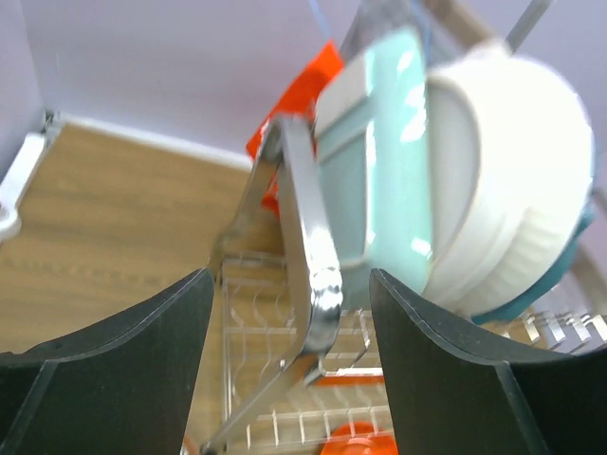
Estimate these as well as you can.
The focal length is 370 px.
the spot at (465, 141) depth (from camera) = 22.3 cm
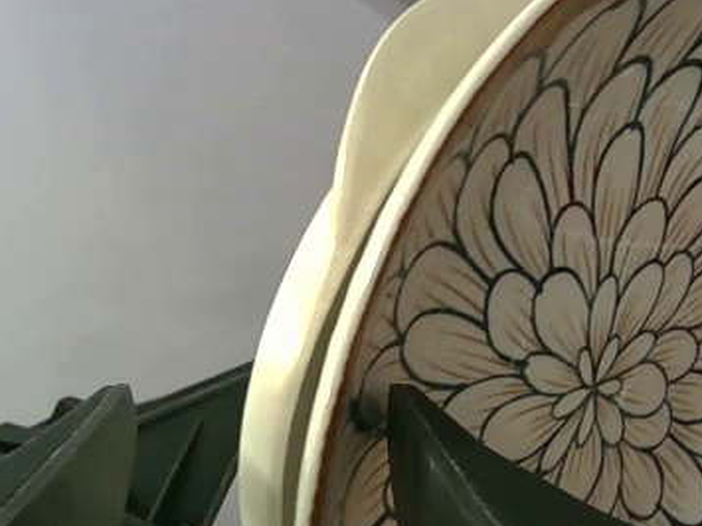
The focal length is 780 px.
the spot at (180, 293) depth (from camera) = 65.6 cm
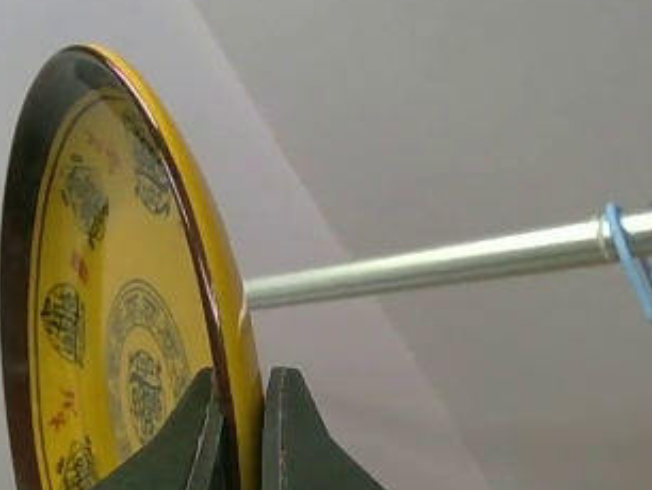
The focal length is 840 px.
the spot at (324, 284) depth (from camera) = 44.8 cm
